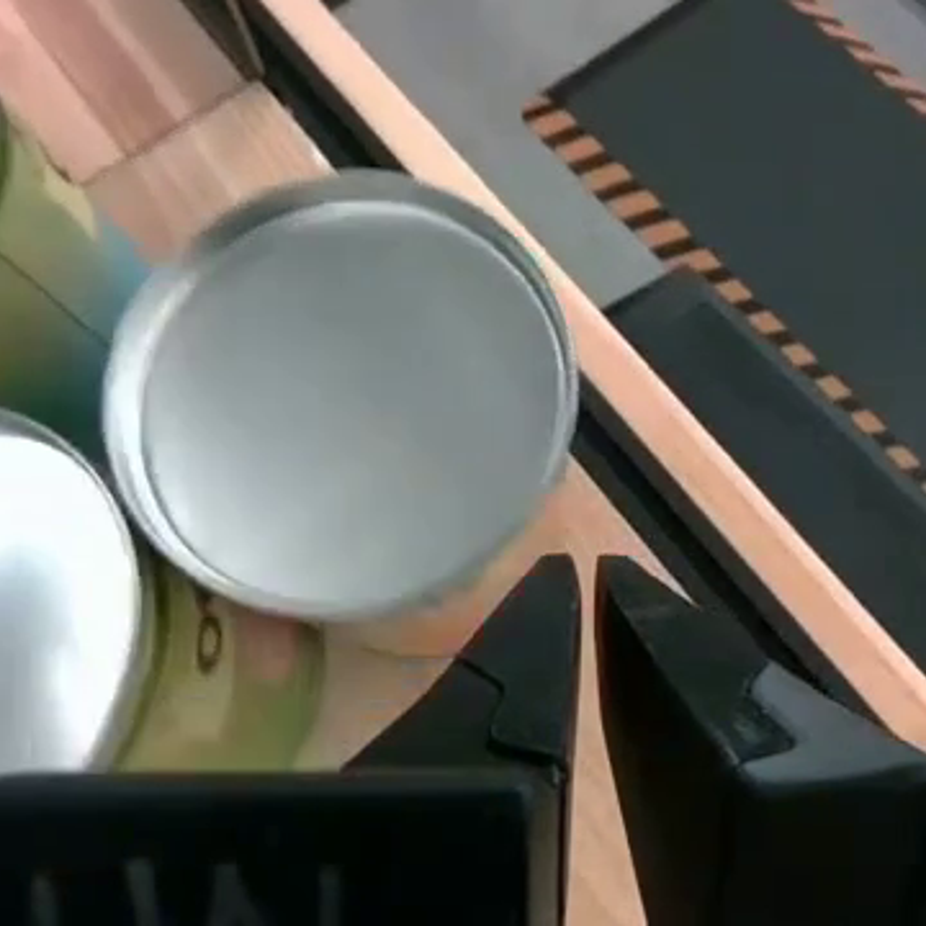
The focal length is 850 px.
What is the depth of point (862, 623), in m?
0.239
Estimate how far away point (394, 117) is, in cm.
28.3
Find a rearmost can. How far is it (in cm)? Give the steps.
Position in the image: (345, 423)
Opposite edges: (166, 557), (521, 244)
Size in pixels = sqrt((521 - 166)**2 + (557 - 244)**2) = 473 px
True size ~ 6.6 cm
Distance = focal length * true size / size in pixels = 850 * 6.6 / 473 = 11.9 cm
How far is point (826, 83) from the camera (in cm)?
117.2
